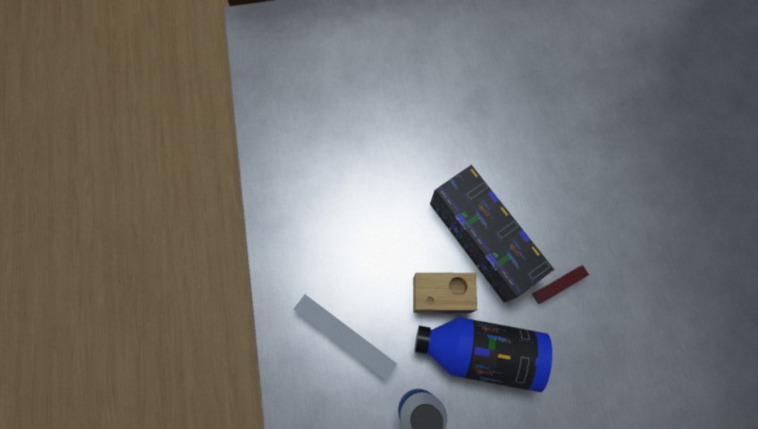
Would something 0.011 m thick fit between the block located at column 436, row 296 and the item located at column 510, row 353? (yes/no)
no
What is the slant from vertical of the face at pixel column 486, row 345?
80°
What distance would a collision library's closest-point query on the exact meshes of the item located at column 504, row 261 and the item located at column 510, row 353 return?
0.029 m
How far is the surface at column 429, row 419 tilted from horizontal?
0°
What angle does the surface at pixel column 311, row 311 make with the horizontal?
0°
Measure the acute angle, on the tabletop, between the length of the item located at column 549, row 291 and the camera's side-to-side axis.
29°
